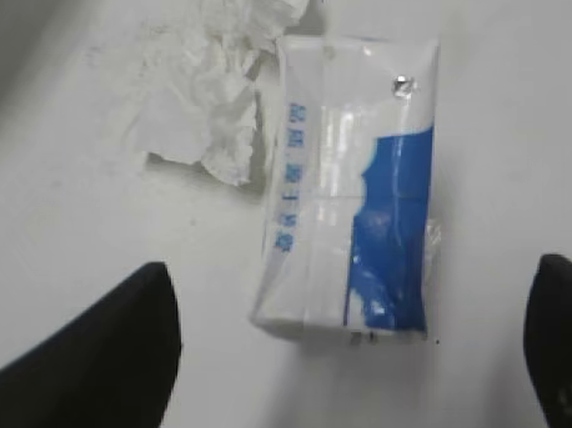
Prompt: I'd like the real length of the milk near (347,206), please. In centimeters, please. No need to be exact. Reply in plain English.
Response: Around 6 centimetres long.

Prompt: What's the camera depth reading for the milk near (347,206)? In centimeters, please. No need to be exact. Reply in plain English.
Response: The milk near (347,206) sits about 12 centimetres away.

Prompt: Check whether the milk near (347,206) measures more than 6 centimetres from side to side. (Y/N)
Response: N

